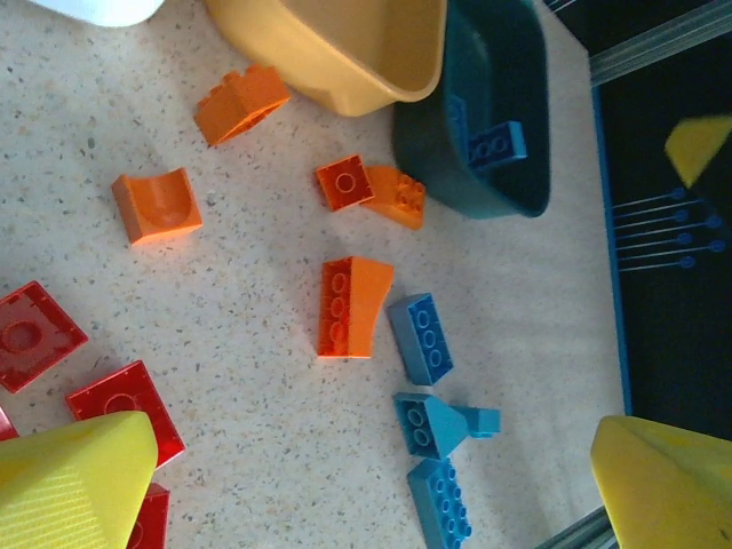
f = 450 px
Suppose the tall orange wedge-shaped plastic brick at (357, 283) is dragged straight away from the red lego at (39, 334). Which way does it move in the camera's view, left or right? right
Would it be wrong to say the red lego at (39, 334) is in the right half of the picture? yes
